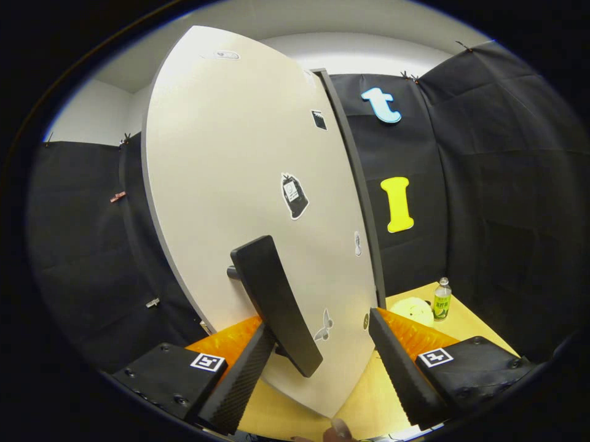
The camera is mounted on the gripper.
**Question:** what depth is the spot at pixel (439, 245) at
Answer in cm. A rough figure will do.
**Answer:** 90 cm

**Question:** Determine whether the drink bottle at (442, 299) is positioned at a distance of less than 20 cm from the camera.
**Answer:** nope

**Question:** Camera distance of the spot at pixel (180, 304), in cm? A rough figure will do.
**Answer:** 86 cm

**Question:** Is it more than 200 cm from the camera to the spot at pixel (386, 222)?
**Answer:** nope

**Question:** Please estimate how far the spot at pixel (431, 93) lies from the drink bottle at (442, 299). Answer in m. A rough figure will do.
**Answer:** 1.16 m

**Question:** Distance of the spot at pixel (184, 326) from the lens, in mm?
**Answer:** 851 mm

